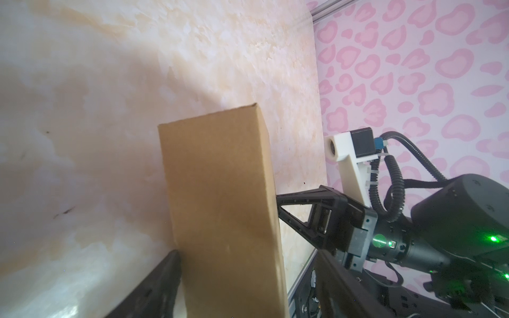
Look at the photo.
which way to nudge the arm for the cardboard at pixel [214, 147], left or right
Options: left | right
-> left
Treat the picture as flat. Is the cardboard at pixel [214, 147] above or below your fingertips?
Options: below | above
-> above
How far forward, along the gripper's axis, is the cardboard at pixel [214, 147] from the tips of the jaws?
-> 1.6 centimetres
